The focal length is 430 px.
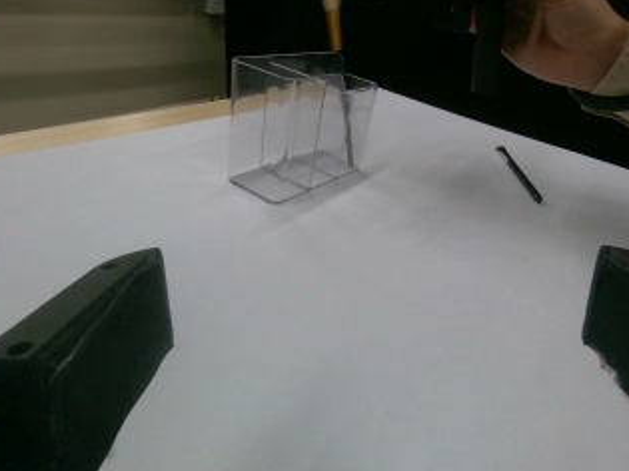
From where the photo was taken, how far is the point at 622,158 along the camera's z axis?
0.762 meters

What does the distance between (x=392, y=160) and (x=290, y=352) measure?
11.80 inches

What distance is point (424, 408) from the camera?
207 mm

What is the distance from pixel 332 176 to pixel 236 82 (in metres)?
0.120

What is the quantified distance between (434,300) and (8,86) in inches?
59.42

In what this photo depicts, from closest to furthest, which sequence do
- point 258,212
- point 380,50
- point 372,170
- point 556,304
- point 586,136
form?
point 556,304
point 258,212
point 372,170
point 586,136
point 380,50

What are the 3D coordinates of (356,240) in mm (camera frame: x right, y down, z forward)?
(32, 4, 326)

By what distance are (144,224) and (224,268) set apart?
2.83 inches

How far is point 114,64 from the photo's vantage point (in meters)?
1.511

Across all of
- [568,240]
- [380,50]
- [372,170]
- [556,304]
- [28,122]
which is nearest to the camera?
[556,304]

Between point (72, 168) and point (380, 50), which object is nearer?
point (72, 168)

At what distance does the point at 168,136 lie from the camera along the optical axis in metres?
0.435

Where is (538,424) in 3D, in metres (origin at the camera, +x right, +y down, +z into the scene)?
(0.110, 0.093, 0.208)

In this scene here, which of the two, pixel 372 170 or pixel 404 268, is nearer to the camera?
pixel 404 268

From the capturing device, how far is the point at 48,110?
1.425 m

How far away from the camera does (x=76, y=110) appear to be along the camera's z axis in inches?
58.68

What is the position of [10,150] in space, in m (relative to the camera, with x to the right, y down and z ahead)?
(-0.281, -0.079, 0.409)

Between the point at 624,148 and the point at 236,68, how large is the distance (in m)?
0.758

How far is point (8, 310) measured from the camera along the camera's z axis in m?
0.224

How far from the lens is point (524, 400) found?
0.718ft

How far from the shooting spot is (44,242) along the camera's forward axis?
27.2 centimetres

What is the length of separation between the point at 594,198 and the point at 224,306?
0.425 m
